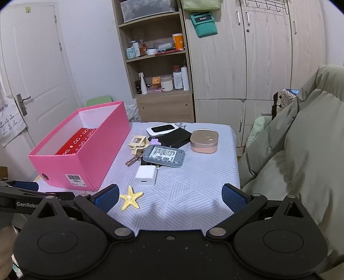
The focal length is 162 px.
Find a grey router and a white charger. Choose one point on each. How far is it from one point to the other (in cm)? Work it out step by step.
Grey router: at (164, 155), depth ≈ 39.3 cm
White charger: at (146, 175), depth ≈ 33.4 cm
Gap in the image plane ≈ 5.5 cm
Depth gap = 39.3 - 33.4 = 5.9 cm
Distance = √(gap in the image plane² + depth gap²) = √(5.5² + 5.9²) = 8.1 cm
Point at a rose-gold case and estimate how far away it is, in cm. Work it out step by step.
Position in the image: (204, 141)
Edge pixels: (190, 140), (218, 142)
Size in pixels = √((218 - 190)² + (142 - 140)²) = 28 px
Physical size ≈ 7.0 cm
Distance from the camera = focal length × physical size / size in pixels = 162 × 7.0 / 28 = 40.5 cm
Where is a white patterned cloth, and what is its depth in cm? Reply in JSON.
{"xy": [193, 183], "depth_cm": 32.5}
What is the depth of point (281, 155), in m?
0.344
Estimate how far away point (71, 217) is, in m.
0.078
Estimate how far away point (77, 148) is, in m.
0.455
